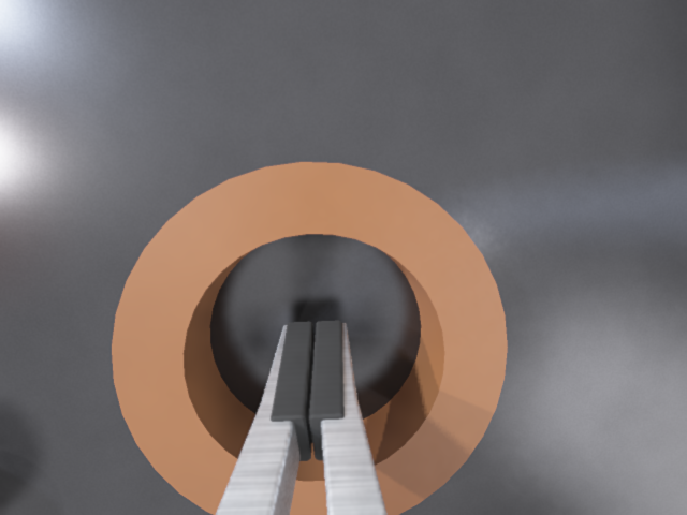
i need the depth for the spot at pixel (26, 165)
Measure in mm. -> 109 millimeters.
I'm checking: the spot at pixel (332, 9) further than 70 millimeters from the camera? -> Yes.
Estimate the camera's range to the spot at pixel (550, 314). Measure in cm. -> 12.9 centimeters.
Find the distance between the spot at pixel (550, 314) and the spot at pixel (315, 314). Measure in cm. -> 8.8 centimeters.
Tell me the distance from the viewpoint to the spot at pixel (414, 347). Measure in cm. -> 12.7 centimeters.
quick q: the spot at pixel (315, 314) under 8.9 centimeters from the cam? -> No.
